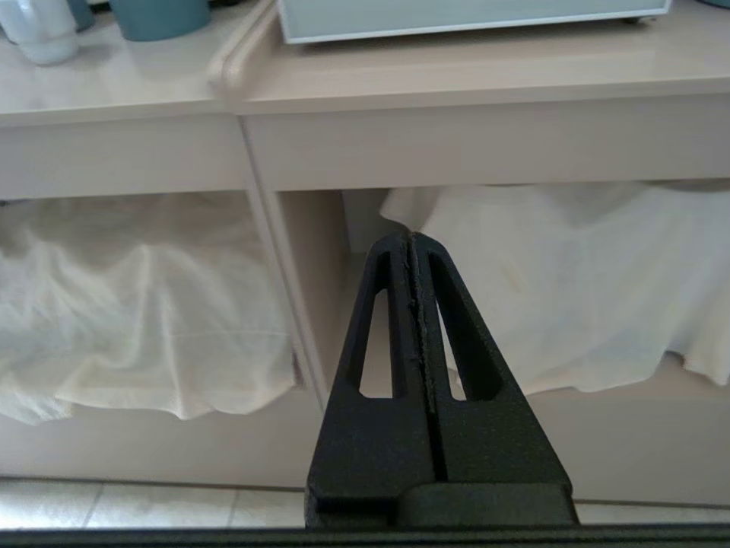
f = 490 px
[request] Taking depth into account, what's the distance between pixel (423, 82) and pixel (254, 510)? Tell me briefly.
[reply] Pixel (423, 82) and pixel (254, 510) are 36.7 inches apart.
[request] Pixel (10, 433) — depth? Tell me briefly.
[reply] The distance between the lens and pixel (10, 433) is 38.7 inches.
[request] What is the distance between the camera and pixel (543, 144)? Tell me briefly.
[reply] The estimated depth of pixel (543, 144) from the camera is 18.2 inches.
